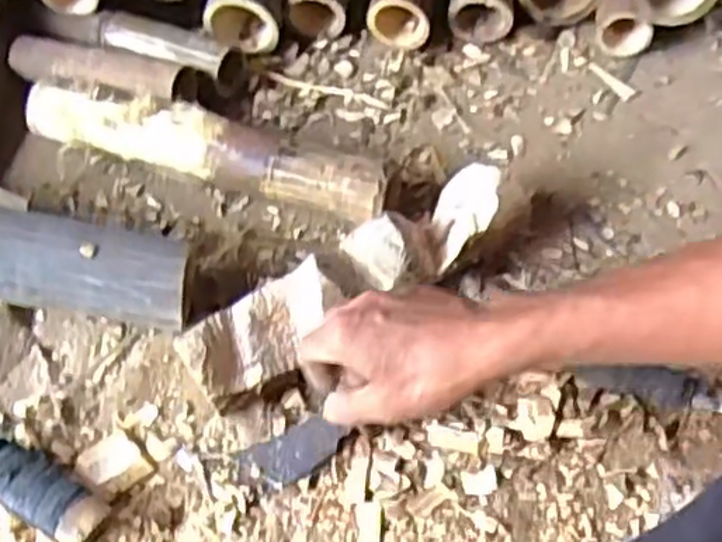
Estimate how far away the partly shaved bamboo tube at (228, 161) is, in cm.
77.2
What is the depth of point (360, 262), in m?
0.66
